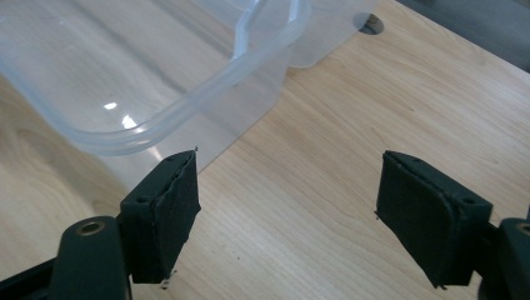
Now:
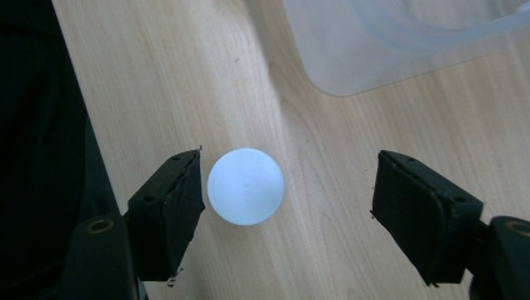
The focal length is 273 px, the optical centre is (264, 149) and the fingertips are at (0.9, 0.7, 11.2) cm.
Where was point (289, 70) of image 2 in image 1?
[114, 200]
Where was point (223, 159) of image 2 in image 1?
out of view
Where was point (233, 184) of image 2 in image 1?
out of view
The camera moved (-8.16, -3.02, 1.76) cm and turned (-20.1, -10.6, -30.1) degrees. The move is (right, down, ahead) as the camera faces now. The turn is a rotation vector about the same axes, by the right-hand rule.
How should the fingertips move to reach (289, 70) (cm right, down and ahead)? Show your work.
Match in image 1: (114, 200)
Lens distortion: small
Corrected for the turn = (114, 200) rotated by (20.1, 10.6, 30.1) degrees = (187, 40)
Shift in x = 187 - 289 = -102 px
Pixels from centre = 187 - 264 = -77 px
Depth = (focal length × move right - pixels from centre × move ahead) / shift = (273 × (-8.16) - (-77) × 1.76) / (-102) = (-2227.68 - (-135.52)) / (-102) = -2092.16 / (-102) = 20.5 cm
Right of the camera = (x - centre x) × depth / focal length = (289 - 264) × 20.5 / 273 = 1.9 cm
Down from the camera = (y - centre y) × depth / focal length = (70 - 149) × 20.5 / 273 = -5.9 cm
From the fingertips = (right, down, depth) - fingertips = (1.9, -5.9, 20.5) - (0.9, 0.7, 11.2) = (1.0, -6.6, 9.3) cm
Between the fingers? no
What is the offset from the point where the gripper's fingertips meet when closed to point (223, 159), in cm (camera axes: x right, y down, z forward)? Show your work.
Match in image 1: out of view, so can't triangulate
Estimated depth ≈ 14.3 cm
Right of the camera = (x - centre x) × depth / focal length = (223 - 264) × 14.3 / 273 = -2.1 cm
Down from the camera = (y - centre y) × depth / focal length = (159 - 149) × 14.3 / 273 = 0.5 cm
From the fingertips = (right, down, depth) - fingertips = (-2.1, 0.5, 14.3) - (0.9, 0.7, 11.2) = (-3.0, -0.2, 3.1) cm
Between the fingers? no
